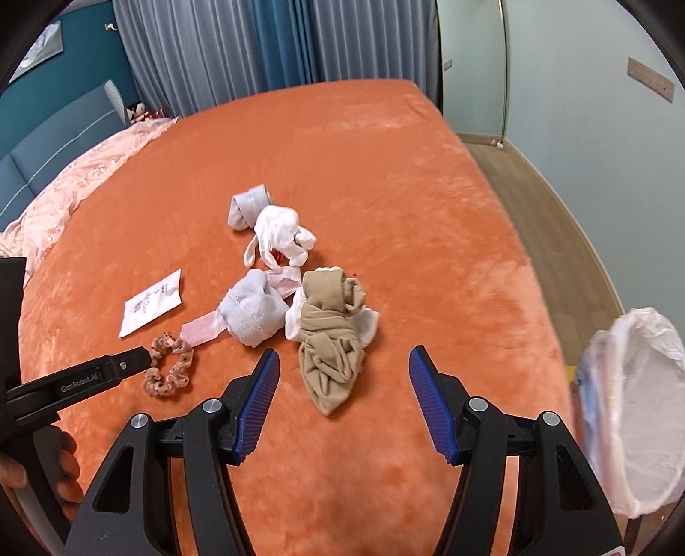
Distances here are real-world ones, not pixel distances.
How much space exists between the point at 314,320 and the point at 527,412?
19.4cm

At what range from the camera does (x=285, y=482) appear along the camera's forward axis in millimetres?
158

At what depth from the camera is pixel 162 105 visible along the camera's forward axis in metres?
1.450

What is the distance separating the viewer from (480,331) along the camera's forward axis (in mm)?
217

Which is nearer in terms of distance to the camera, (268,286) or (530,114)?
(268,286)

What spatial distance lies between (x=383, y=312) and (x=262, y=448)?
160 mm

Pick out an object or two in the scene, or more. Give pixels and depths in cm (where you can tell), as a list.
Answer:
- wooden floor (552, 214): 101.0 cm
- orange bed (407, 214): 32.5 cm
- white hotel sachet (150, 306): 26.6 cm
- white liner (638, 411)
- pink quilt (73, 184)
- pink scrunchie (169, 372): 20.9 cm

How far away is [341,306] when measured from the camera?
0.189 m

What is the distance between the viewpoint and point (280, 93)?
1031 millimetres

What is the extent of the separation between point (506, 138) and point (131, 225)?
84.27 inches

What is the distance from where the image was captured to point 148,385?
0.671 feet

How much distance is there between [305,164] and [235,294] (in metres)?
0.319

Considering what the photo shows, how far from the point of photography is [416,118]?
0.569m

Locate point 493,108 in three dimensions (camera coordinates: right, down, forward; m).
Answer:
(1.077, -1.276, 1.360)

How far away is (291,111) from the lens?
72.5cm

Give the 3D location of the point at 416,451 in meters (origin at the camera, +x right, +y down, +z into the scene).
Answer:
(0.054, 0.122, 0.164)

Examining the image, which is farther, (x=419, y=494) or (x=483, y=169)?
(x=483, y=169)

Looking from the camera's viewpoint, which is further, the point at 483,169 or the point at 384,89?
the point at 483,169
